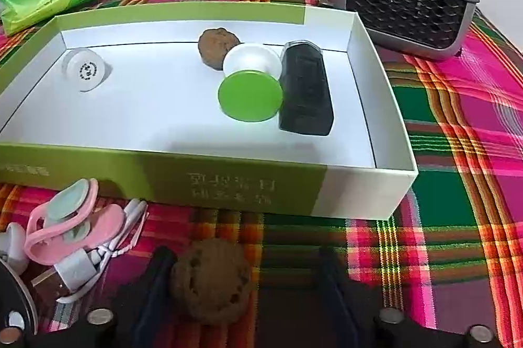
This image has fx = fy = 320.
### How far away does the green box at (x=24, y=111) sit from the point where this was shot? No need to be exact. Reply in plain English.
Along the camera's viewing axis, the green box at (x=24, y=111) is 0.19 metres out.

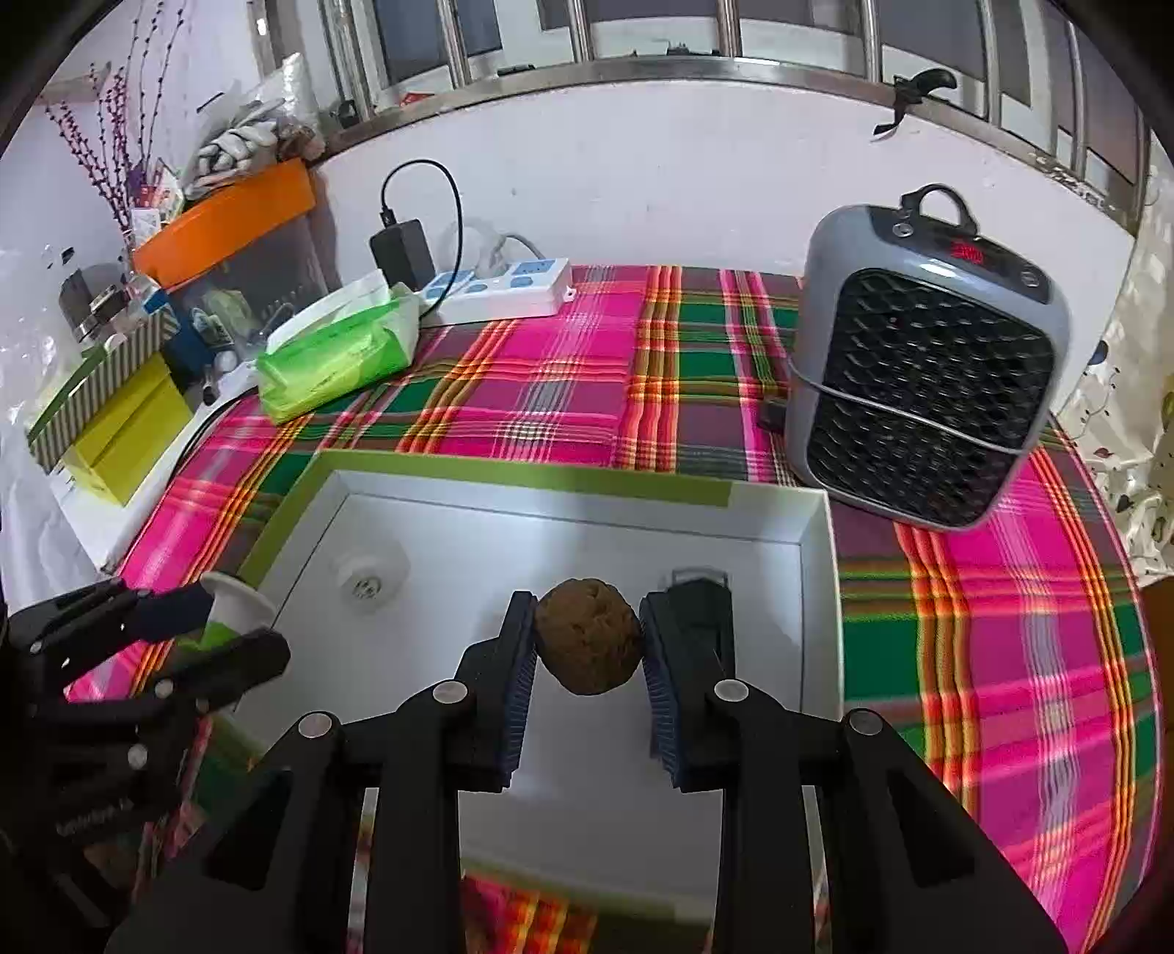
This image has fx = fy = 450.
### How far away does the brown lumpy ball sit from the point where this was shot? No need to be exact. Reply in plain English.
Along the camera's viewing axis, the brown lumpy ball is 0.10 metres out.

